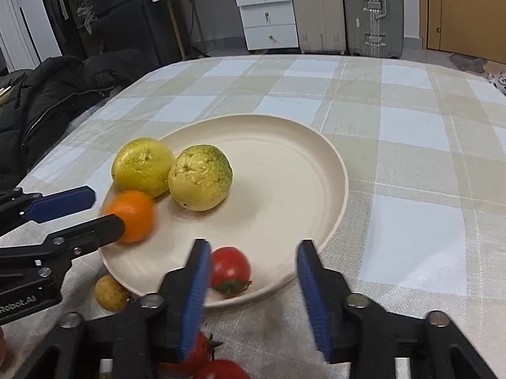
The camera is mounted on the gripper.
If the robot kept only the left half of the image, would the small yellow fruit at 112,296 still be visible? yes
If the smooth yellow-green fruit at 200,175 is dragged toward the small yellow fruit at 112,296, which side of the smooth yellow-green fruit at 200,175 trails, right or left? right
